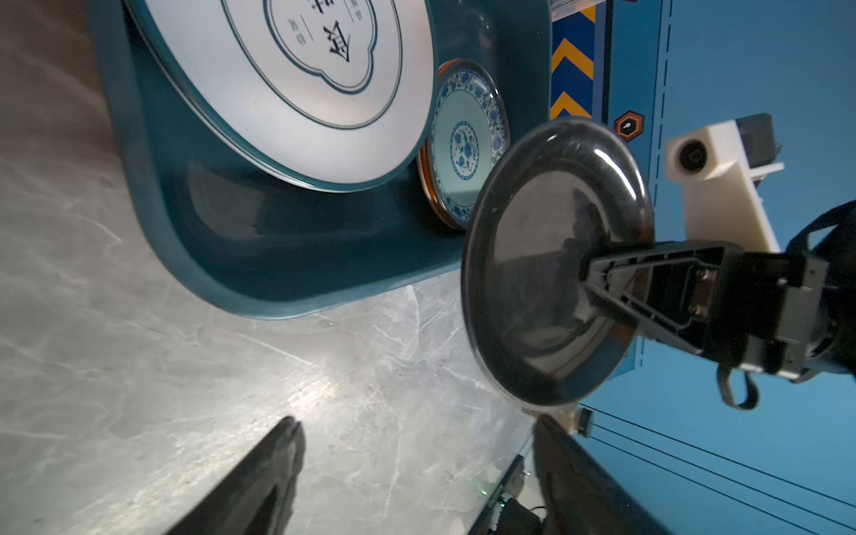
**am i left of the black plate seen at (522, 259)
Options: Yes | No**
Yes

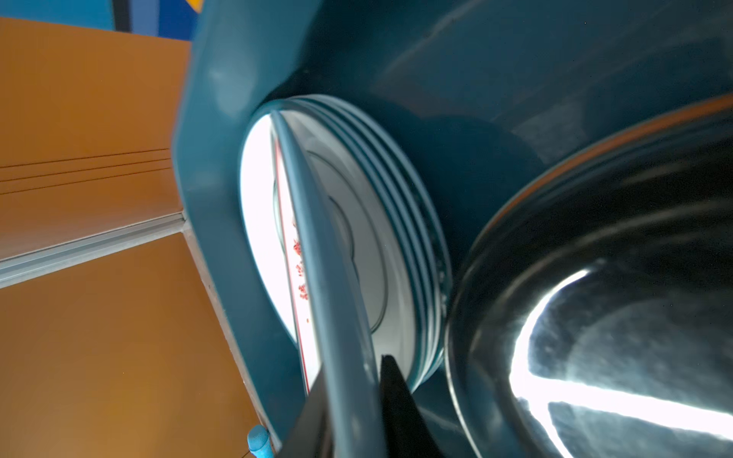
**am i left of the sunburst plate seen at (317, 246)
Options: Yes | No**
No

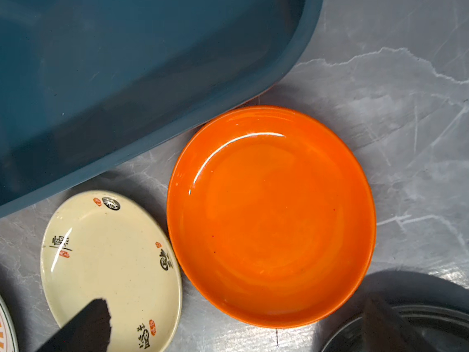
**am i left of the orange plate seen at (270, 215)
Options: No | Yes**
Yes

